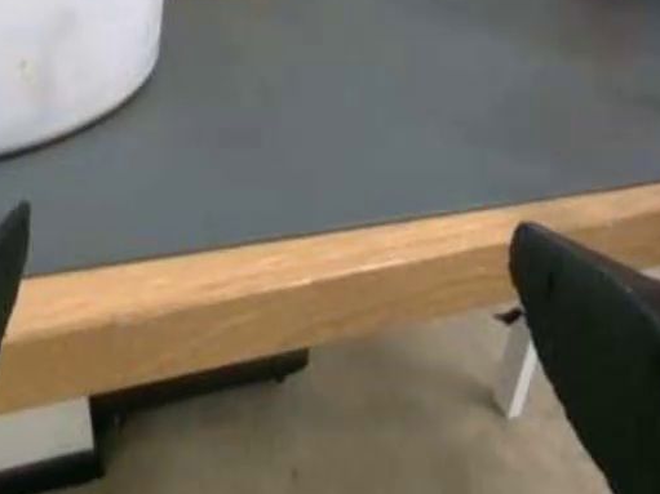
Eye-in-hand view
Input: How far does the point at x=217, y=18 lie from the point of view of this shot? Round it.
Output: 39 centimeters
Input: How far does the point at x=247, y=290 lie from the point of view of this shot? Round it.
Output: 22 centimeters
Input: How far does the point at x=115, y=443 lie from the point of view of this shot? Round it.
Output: 113 centimeters
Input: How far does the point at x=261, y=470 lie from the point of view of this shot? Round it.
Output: 114 centimeters
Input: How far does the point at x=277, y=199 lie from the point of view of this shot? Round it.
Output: 25 centimeters
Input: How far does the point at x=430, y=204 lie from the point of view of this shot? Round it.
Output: 26 centimeters
